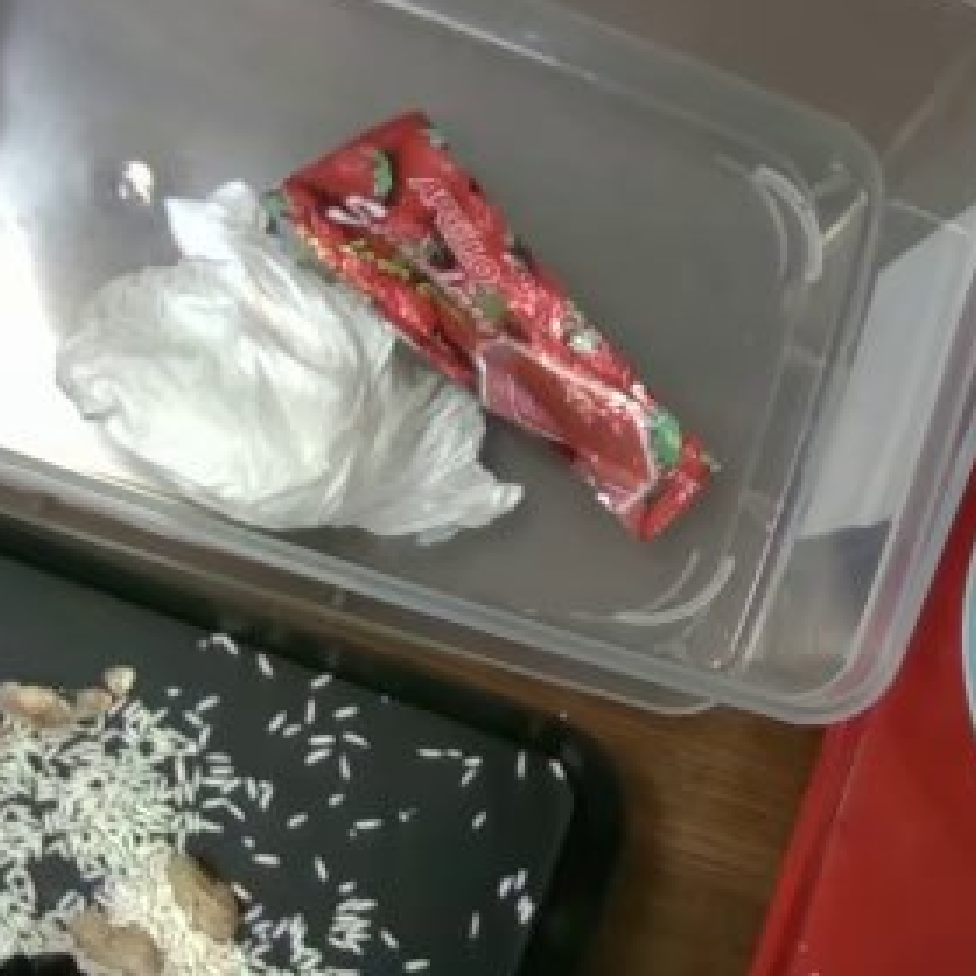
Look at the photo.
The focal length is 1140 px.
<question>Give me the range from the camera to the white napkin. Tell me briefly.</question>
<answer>The camera depth at the white napkin is 27.9 cm.</answer>
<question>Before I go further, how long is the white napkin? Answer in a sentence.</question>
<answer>The object referred to as the white napkin is roughly 10.0 cm long.</answer>
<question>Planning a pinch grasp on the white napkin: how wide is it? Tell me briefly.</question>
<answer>The white napkin measures 6.6 cm across.</answer>
